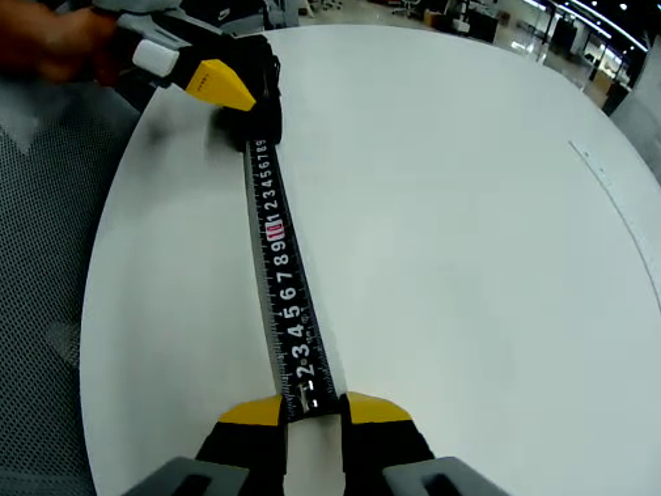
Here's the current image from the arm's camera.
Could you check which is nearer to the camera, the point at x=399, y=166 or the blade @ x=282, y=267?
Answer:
the blade @ x=282, y=267
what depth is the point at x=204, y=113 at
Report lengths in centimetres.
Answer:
25.1 centimetres
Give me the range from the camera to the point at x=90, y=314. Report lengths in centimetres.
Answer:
13.5 centimetres
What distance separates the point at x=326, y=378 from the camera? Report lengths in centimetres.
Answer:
11.2 centimetres
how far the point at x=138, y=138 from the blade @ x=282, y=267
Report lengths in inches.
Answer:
9.8 inches
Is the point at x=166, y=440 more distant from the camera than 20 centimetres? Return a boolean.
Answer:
false
